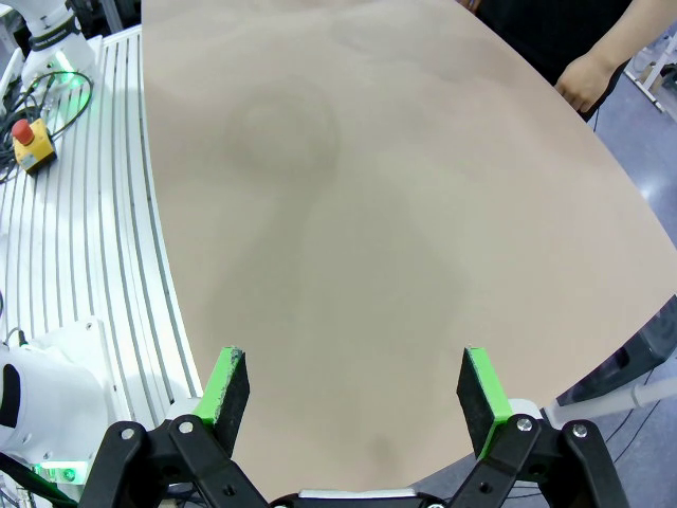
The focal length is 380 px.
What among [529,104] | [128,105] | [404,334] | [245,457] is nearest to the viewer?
[245,457]

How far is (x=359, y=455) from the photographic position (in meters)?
0.28

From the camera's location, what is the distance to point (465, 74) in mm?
496

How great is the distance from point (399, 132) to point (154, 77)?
0.36 m

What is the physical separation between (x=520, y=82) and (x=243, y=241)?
0.48m

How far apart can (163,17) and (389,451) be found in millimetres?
763

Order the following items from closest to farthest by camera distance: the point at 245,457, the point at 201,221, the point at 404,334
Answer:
the point at 245,457
the point at 404,334
the point at 201,221

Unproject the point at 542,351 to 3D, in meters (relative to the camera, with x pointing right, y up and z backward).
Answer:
(0.192, -0.084, -0.322)

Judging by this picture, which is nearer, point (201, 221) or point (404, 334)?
point (404, 334)

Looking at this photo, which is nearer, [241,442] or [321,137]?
[241,442]

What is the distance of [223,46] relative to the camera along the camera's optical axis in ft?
1.64

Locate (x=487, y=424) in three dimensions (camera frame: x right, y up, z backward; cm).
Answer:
(4.3, -4.8, -10.0)

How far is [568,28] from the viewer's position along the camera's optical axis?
1.801 ft

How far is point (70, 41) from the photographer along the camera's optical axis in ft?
1.99

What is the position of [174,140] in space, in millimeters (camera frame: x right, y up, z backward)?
(-198, 147, -410)

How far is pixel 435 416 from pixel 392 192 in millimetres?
224

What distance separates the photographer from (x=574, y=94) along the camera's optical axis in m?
0.55

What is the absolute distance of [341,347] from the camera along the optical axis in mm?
316

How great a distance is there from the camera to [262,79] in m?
0.46

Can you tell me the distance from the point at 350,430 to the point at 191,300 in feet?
0.59

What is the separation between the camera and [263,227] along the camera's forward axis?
0.36 metres

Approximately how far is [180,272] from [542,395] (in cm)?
35.6

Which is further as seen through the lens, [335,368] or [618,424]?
[618,424]
